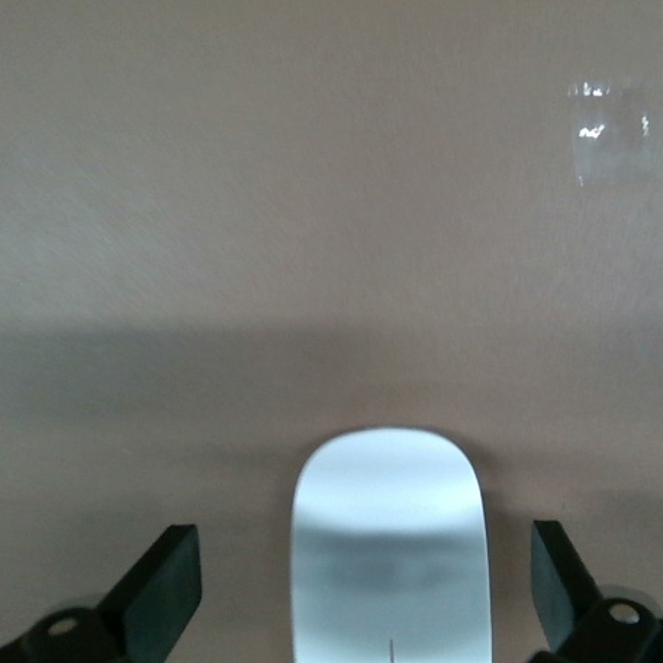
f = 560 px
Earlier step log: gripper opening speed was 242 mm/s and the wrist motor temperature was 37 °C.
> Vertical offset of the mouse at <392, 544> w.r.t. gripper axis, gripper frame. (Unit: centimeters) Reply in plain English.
Offset is 1.0 cm down.
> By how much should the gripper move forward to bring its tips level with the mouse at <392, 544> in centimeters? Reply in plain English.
Looks like 1.2 cm.
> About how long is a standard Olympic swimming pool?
50 metres
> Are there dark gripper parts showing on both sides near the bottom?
Yes, on both sides
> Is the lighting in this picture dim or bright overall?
Dim
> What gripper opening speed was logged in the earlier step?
The logged gripper opening speed was 242 mm/s.
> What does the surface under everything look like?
A smooth, brownish-grey surface
